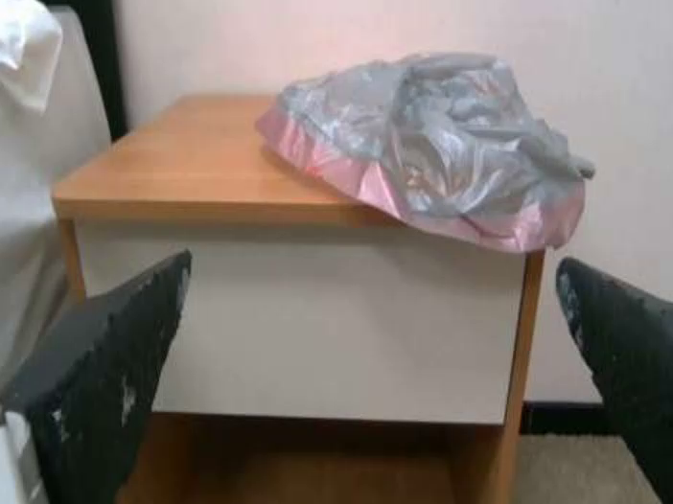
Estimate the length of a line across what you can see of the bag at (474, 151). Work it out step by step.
Physical span ≈ 21.8 cm
Opposite edges: (318, 77), (584, 203)
Span in pixels = √((584 − 318)² + (203 − 77)²) = 294 px
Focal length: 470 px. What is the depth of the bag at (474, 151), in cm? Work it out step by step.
Depth = focal length × physical span / span in pixels = 470 × 21.8 / 294 = 34.9 cm
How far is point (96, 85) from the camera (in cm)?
58.9
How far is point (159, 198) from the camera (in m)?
0.35
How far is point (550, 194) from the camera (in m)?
0.33
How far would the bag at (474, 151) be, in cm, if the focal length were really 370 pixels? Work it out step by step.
Depth = focal length × physical span / span in pixels = 370 × 21.8 / 294 = 27.4 cm
